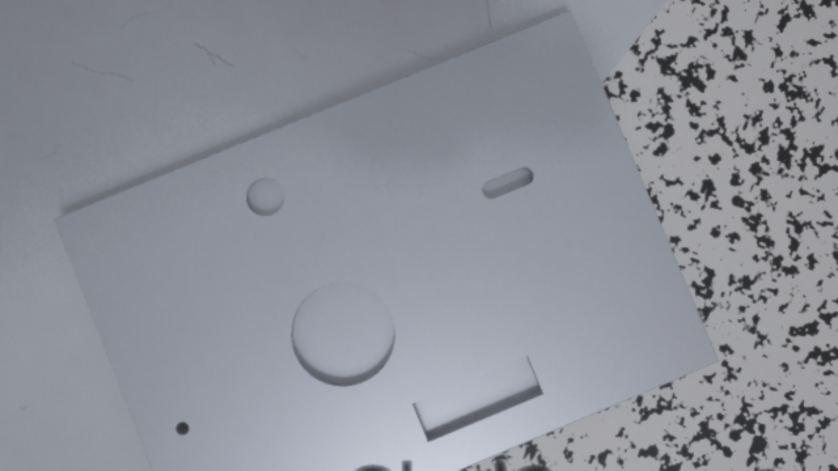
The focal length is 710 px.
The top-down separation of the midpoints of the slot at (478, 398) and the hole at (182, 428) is 11.0 cm.
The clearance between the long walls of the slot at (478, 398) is 1.5 cm.
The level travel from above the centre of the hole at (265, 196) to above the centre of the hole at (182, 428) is 9.1 cm.
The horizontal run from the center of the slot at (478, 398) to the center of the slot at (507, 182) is 8.1 cm.
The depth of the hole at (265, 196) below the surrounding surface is 0.5 cm.
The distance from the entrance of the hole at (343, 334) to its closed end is 0.6 cm.
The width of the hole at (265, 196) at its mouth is 1.5 cm.
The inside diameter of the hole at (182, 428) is 0.5 cm.
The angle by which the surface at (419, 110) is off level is 0°.
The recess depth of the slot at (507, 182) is 0.7 cm.
